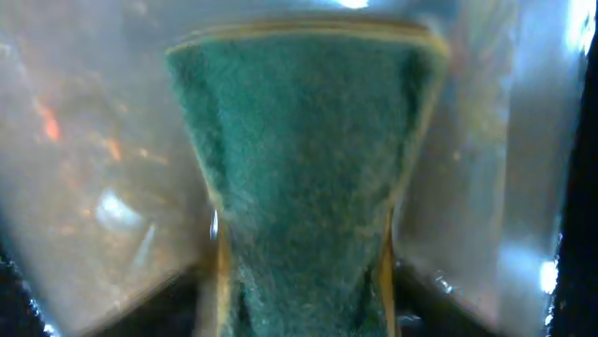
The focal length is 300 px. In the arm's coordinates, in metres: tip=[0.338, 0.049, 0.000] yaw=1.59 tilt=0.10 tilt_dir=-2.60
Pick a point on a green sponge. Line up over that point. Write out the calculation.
Green sponge: at (308, 160)
Where the gripper would land: (295, 278)
Gap right in the image ≈ 0.003 m
Gap up in the image ≈ 0.042 m
Image right, in the arm's axes = (cos(yaw), sin(yaw)) = (cos(1.59), sin(1.59)) = (-0.019, 1.000)
Image up, in the arm's axes = (-sin(yaw), cos(yaw)) = (-1.000, -0.019)
Move = gap right * image right + gap up * image up = 0.003 * (-0.019, 1.000) + 0.042 * (-1.000, -0.019) = (-0.042, 0.002) m
Goal = tip + move = (0.338, 0.049) + (-0.042, 0.002) = (0.296, 0.051) m
Distance to move = sqrt((-0.042)^2 + 0.002^2) = 0.042 m
Lined up already (within 0.02 m)? 0.042 >= 0.02, so no
